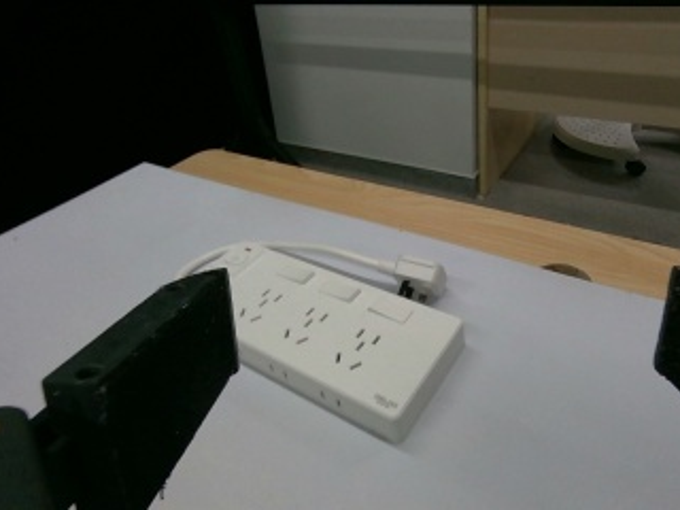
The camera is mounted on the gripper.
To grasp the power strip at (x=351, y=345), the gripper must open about 3.4 inches.
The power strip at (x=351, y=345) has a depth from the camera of 11.6 inches.
